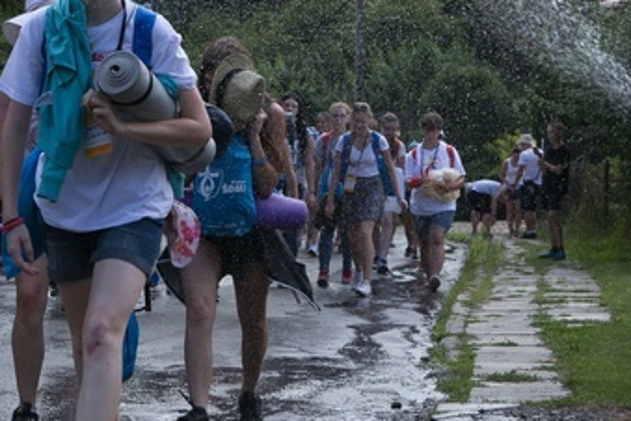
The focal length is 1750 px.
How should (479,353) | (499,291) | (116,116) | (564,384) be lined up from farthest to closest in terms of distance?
(499,291), (479,353), (564,384), (116,116)

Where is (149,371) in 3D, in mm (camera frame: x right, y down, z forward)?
(-963, 935, 10230)

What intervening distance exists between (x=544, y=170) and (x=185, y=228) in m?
16.3

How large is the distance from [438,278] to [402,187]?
7.46 ft

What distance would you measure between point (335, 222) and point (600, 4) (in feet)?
20.6

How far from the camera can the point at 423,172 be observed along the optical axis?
18.1 metres

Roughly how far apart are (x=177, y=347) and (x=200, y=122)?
5.87 m

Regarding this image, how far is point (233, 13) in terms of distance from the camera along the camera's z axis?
69.9m

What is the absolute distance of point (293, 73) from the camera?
46.3 meters

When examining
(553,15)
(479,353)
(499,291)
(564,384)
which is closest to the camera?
(564,384)

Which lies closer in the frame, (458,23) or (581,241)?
(581,241)

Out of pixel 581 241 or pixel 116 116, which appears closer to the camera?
pixel 116 116

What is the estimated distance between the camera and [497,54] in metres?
61.6

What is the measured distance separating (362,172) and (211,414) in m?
9.09

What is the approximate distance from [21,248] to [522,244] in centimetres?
2153

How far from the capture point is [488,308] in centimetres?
1527

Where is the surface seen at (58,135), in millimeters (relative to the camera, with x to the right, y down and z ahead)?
(-828, -243, 5632)

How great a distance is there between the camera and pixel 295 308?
15.0 m

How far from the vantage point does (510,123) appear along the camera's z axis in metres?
45.2

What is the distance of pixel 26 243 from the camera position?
5893 millimetres

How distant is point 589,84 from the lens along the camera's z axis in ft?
64.7

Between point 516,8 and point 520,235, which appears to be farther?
point 516,8

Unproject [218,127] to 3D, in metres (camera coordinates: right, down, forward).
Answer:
(-0.41, -0.35, 7.45)
